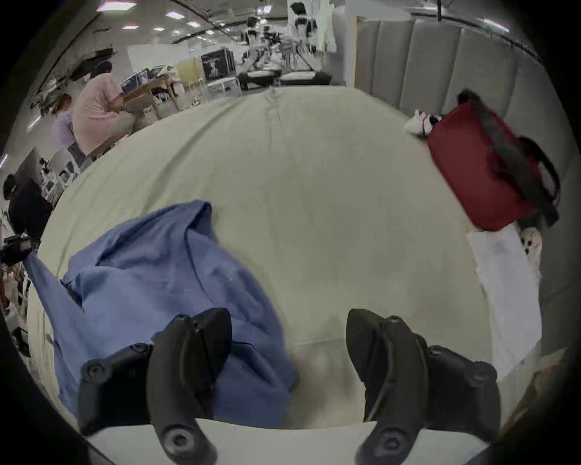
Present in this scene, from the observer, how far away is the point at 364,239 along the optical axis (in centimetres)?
15.6

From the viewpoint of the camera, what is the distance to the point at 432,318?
0.108m

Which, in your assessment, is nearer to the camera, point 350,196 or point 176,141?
point 350,196

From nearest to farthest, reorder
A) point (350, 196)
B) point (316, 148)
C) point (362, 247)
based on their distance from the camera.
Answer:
point (362, 247), point (350, 196), point (316, 148)

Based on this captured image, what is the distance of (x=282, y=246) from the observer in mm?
156

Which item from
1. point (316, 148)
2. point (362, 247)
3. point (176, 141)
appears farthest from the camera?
point (176, 141)

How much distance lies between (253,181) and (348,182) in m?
0.118

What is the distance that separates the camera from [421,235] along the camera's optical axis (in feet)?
0.505

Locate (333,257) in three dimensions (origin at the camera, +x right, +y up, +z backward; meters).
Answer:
(0.037, -0.022, -0.148)

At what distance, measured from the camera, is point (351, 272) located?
139 mm

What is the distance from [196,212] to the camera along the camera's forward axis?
171mm

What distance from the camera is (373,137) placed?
10.52 inches

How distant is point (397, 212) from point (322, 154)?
5.24 inches

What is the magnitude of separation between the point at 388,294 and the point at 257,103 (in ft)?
1.809

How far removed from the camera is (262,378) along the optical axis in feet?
0.314

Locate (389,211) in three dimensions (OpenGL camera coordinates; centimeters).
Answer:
(11.1, 2.4, -17.3)

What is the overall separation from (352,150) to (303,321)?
0.811 feet

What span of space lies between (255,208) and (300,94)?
1.681 feet

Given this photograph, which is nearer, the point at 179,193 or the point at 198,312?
the point at 198,312

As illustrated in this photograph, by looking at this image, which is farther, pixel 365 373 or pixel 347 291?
pixel 347 291

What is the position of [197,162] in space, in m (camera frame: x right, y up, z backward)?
(-0.156, 0.117, -0.244)

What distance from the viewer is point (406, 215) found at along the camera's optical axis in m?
0.169

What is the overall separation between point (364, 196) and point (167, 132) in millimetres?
556
